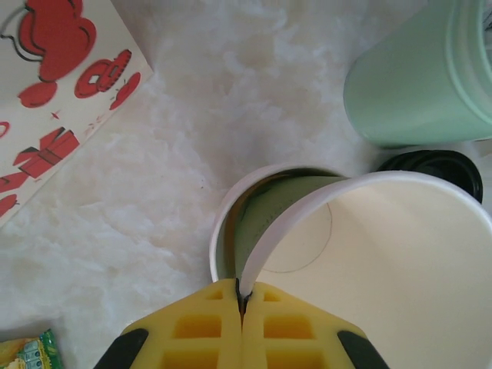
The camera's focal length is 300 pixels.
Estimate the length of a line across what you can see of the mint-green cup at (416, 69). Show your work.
True size ≈ 9.6 cm
Edges: (412, 18), (422, 144)
Size in pixels = sqrt((422 - 412)^2 + (144 - 18)^2) = 126 px
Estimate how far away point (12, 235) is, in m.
0.284
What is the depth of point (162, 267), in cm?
29.6
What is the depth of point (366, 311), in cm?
13.7
